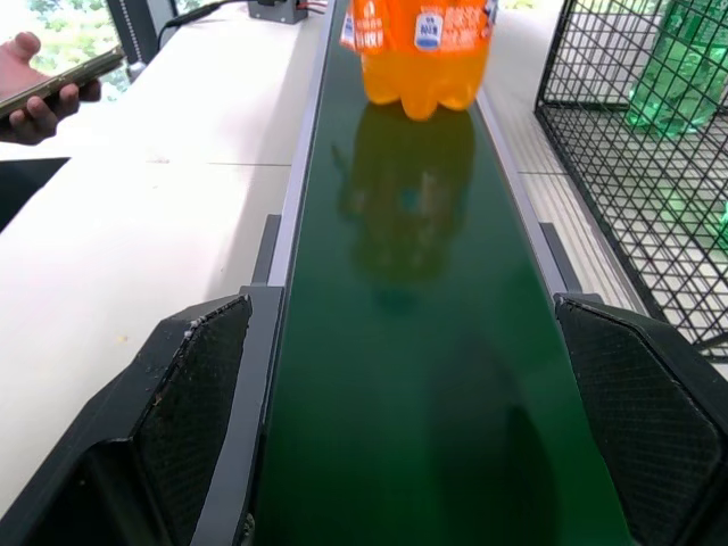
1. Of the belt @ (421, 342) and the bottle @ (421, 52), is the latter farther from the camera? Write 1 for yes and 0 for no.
1
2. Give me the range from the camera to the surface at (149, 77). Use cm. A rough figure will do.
about 43 cm
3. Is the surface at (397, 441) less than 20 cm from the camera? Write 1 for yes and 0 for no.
1
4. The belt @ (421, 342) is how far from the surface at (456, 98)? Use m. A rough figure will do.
about 0.15 m
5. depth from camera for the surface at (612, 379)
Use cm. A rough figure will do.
about 8 cm
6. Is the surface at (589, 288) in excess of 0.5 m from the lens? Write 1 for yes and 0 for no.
0
